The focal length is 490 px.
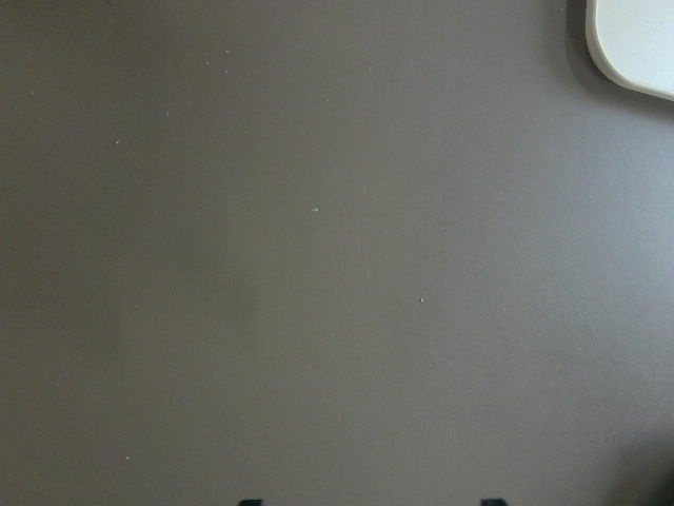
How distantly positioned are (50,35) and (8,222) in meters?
0.08

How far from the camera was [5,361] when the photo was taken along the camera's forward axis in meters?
0.20

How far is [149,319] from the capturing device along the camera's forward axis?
0.724 ft

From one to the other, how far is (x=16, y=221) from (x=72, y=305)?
42 mm

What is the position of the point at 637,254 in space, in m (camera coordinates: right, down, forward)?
(0.187, -0.001, 0.305)

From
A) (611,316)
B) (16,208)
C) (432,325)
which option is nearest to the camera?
(16,208)

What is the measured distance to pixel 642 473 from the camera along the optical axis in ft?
0.98

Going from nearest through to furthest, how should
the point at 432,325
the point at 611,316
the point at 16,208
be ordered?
1. the point at 16,208
2. the point at 432,325
3. the point at 611,316

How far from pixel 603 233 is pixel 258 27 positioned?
0.756ft

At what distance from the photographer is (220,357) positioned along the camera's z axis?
0.23 m

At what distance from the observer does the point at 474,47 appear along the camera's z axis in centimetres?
27.3

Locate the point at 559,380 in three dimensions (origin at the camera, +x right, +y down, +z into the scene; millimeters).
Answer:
(129, 72, 284)

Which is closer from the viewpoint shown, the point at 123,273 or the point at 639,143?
the point at 123,273

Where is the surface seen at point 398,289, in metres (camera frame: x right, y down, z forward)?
(0.032, 0.018, 0.256)

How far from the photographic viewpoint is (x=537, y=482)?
0.909ft

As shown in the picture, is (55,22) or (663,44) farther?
(663,44)

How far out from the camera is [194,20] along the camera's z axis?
230 millimetres

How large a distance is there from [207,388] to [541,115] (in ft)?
0.78

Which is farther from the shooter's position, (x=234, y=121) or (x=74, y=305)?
(x=234, y=121)

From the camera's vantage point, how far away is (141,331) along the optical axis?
21.9cm

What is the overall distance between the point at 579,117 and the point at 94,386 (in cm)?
29.9

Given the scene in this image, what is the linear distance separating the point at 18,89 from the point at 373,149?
162 mm

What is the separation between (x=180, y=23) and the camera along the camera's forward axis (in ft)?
0.75
